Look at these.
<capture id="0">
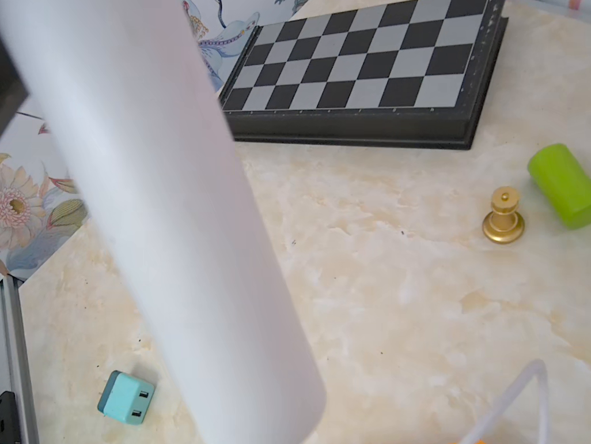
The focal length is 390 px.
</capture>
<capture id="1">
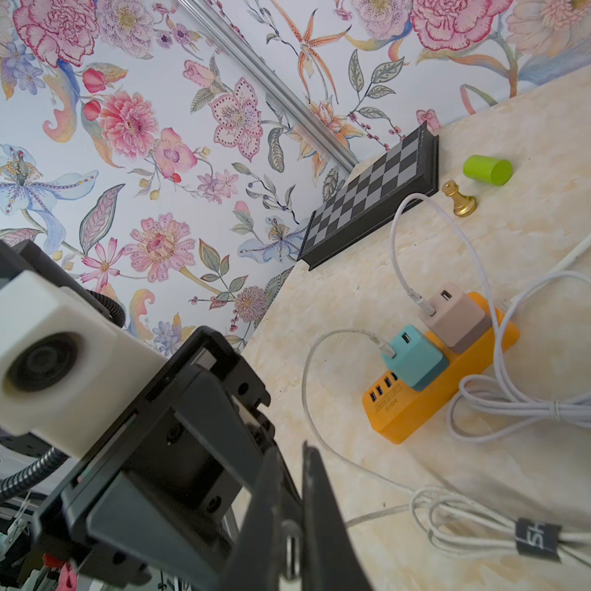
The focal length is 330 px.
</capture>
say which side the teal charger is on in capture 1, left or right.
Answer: right
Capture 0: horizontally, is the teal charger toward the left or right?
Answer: left
